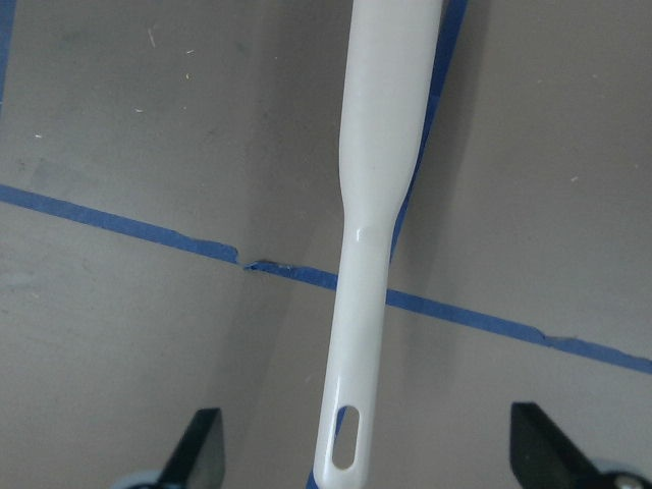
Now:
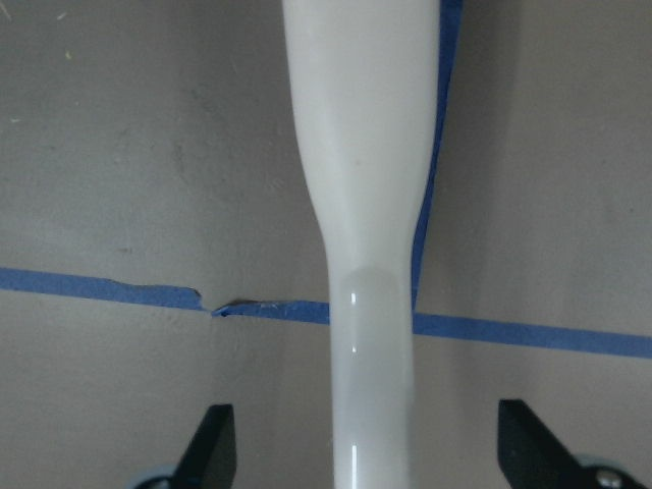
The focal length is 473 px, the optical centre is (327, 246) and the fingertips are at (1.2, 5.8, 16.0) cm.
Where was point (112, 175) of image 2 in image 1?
[196, 160]
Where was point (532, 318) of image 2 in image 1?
[460, 302]
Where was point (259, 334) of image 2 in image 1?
[273, 287]
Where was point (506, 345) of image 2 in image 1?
[441, 320]
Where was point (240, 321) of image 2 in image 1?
[262, 275]
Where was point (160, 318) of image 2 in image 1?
[205, 265]
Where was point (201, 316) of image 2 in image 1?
[235, 268]
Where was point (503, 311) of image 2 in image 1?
[442, 295]
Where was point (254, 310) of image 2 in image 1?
[273, 269]
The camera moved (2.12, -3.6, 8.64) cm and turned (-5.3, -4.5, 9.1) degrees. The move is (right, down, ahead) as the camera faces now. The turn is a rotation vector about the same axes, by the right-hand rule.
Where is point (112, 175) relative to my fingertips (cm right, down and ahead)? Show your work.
In image 1: (196, 160)
Lens distortion: small
With the camera's turn undone = (196, 160) rotated by (5.3, 4.5, -9.1) degrees = (218, 135)
Parallax in x = 218 - 112 = 106 px
Pixels from centre = 218 - 327 = -109 px
Depth = (focal length * move right - pixels from centre * move ahead) / parallax = (473 * 2.12 - (-109) * 8.64) / 106 = (1002.76 - (-941.76)) / 106 = 1944.52 / 106 = 18.3 cm
Right of the camera = (x - centre x) * depth / focal length = (112 - 327) * 18.3 / 473 = -8.3 cm
Down from the camera = (y - centre y) * depth / focal length = (175 - 246) * 18.3 / 473 = -2.7 cm
Offset = (right, down, depth) - fingertips = (-8.3, -2.7, 18.3) - (1.2, 5.8, 16.0) = (-9.5, -8.5, 2.3) cm
Between the fingers? no
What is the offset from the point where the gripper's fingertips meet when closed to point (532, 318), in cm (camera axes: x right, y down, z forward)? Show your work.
In image 1: (460, 302)
Lens distortion: small
With the camera's turn undone = (460, 302) rotated by (5.3, 4.5, -9.1) degrees = (504, 234)
Parallax in y = 234 - 318 = -84 px
Pixels from centre = 234 - 246 = -12 px
Depth = (focal length * move down - pixels from centre * move ahead) / parallax = (473 * (-3.6) - (-12) * 8.64) / (-84) = (-1702.8 - (-103.68)) / (-84) = -1599.12 / (-84) = 19.0 cm
Right of the camera = (x - centre x) * depth / focal length = (532 - 327) * 19.0 / 473 = 8.2 cm
Down from the camera = (y - centre y) * depth / focal length = (318 - 246) * 19.0 / 473 = 2.9 cm
Offset = (right, down, depth) - fingertips = (8.2, 2.9, 19.0) - (1.2, 5.8, 16.0) = (7.0, -2.9, 3.0) cm
Between the fingers? no
